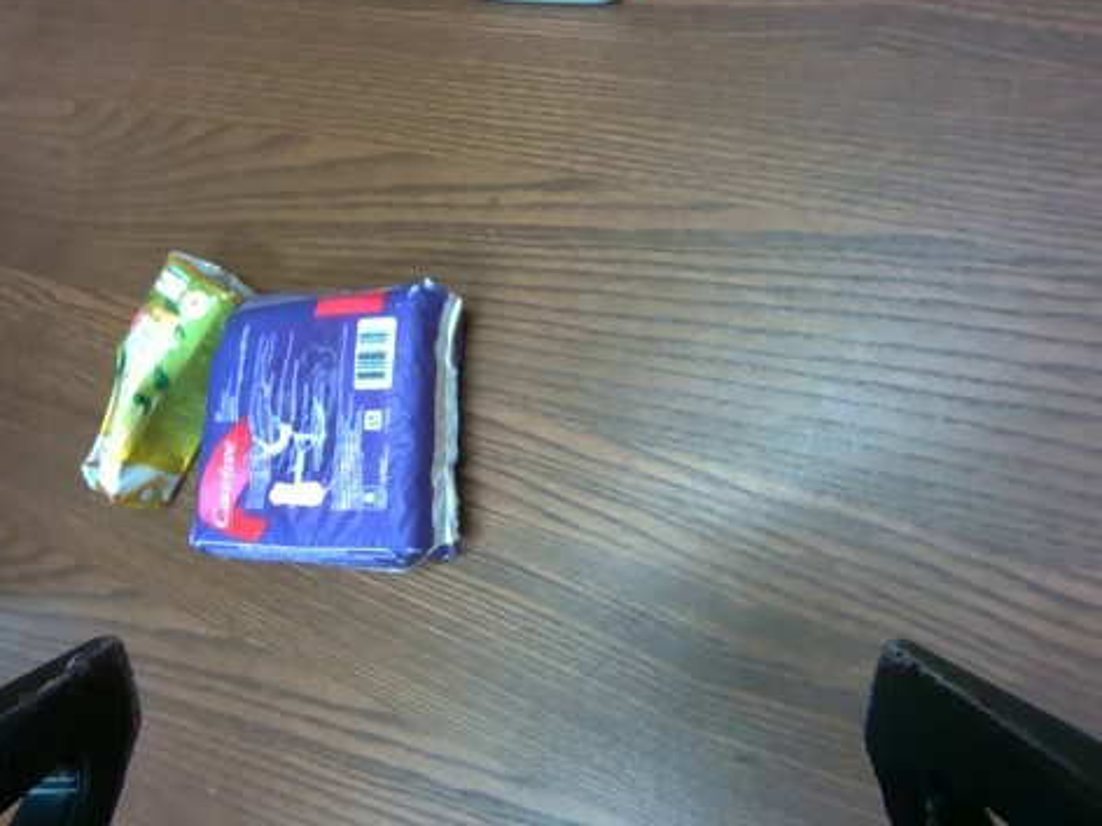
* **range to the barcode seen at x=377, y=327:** 34.2 centimeters.
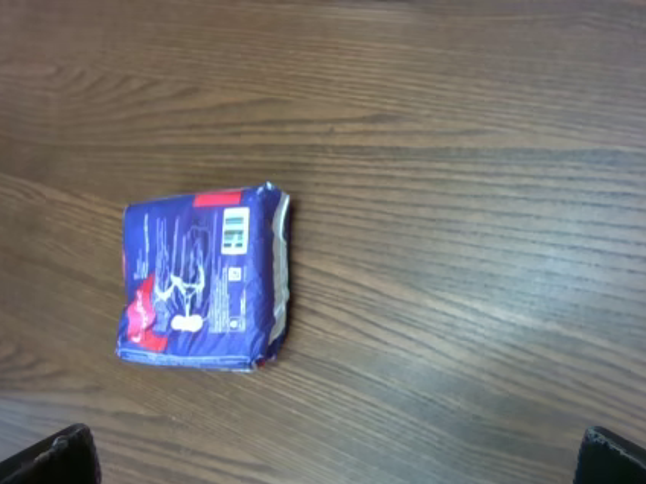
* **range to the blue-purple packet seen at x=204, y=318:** 33.7 centimeters.
